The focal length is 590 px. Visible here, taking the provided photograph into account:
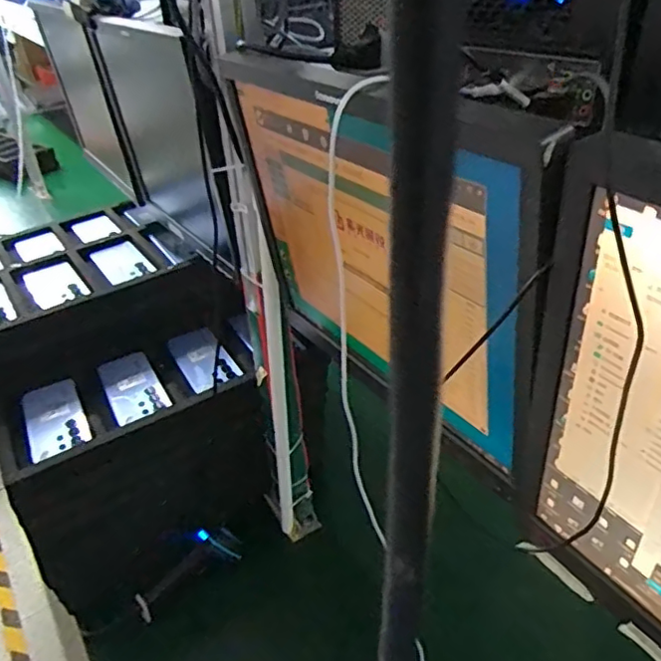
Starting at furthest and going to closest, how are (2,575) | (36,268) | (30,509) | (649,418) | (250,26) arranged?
(2,575) > (36,268) > (30,509) > (250,26) > (649,418)

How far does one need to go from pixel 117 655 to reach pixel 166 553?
0.462ft

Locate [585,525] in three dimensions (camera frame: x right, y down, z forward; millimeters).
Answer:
(176, 134, 405)

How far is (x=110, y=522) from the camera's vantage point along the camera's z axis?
2.687 feet

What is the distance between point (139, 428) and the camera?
2.676 ft

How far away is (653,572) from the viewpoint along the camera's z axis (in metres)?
0.369

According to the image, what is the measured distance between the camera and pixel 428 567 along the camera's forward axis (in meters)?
0.804

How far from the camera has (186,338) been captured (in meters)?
0.982

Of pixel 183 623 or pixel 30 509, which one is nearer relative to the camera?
pixel 30 509

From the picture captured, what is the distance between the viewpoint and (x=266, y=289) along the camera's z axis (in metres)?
0.749

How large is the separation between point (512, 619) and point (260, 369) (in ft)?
1.570

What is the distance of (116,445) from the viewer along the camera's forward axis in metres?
0.804

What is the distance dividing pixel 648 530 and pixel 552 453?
0.072 metres

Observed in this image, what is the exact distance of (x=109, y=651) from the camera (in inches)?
31.60

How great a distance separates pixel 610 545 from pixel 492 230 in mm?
226

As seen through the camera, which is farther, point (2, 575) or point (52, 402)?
point (2, 575)

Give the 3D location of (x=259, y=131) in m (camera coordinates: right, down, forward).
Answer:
(-0.069, -0.191, 0.564)

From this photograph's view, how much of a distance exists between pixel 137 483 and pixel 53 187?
222.5 cm

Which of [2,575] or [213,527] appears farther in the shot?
[2,575]

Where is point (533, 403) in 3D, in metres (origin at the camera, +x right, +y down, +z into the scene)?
(0.139, 0.050, 0.402)

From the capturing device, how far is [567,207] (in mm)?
305

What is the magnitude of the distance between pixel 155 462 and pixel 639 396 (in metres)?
0.686

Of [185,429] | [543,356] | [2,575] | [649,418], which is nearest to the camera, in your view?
[649,418]
